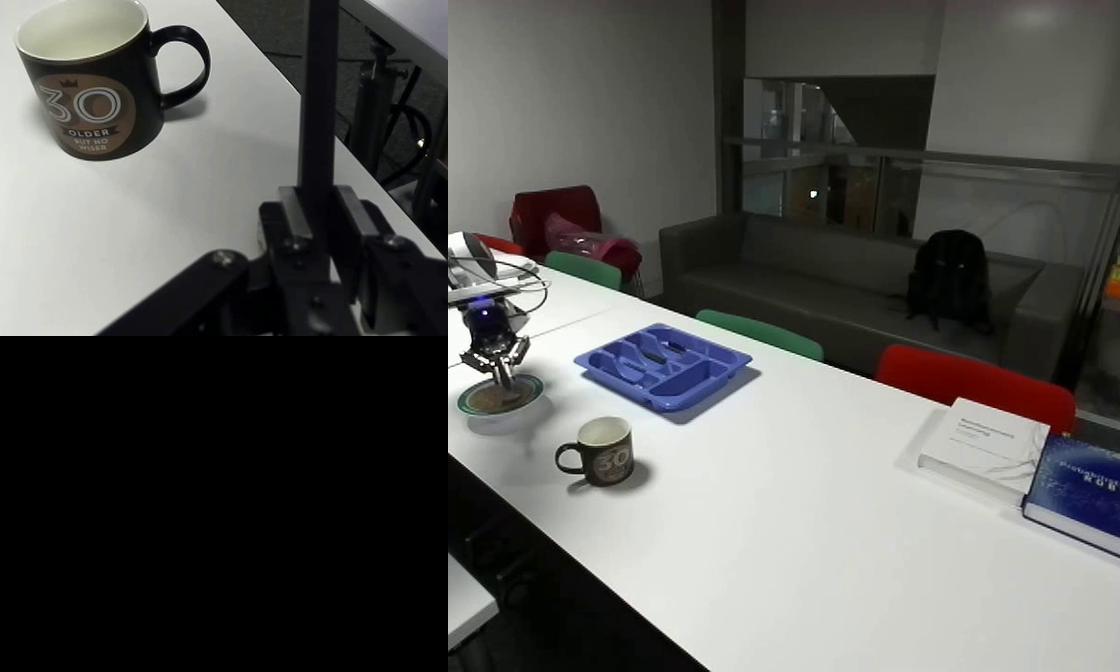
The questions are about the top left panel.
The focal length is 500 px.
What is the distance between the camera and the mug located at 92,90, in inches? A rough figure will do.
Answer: 13 inches
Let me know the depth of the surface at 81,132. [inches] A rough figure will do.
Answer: 14 inches
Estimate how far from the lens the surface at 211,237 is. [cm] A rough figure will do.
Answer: 31 centimeters
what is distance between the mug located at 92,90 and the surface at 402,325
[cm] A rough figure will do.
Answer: 26 centimeters
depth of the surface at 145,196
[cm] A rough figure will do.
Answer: 34 centimeters
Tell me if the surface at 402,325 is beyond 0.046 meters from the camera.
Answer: yes
